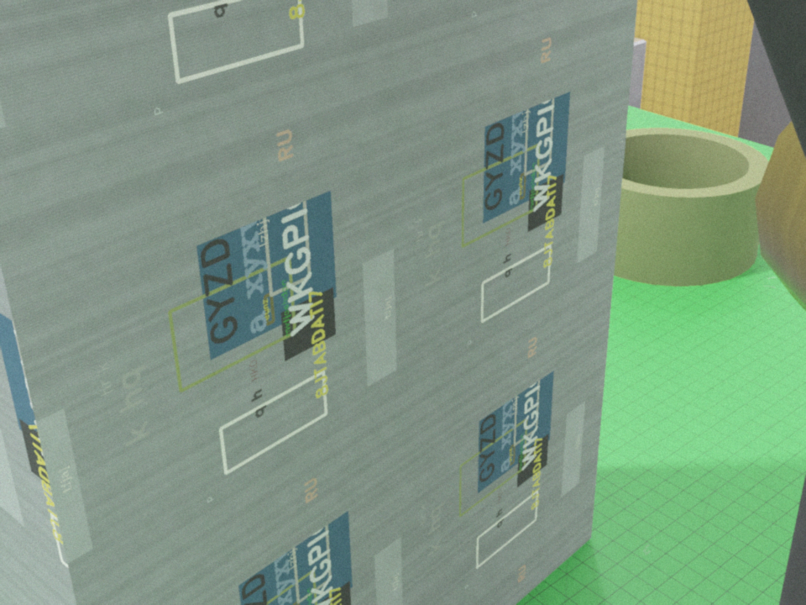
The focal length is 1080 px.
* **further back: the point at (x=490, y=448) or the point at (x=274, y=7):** point at (x=490, y=448)
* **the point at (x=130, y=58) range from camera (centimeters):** 17.7
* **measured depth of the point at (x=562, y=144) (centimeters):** 28.1
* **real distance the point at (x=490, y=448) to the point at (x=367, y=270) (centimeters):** 8.7
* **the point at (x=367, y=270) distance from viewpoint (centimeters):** 23.9
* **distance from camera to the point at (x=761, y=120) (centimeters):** 306.6
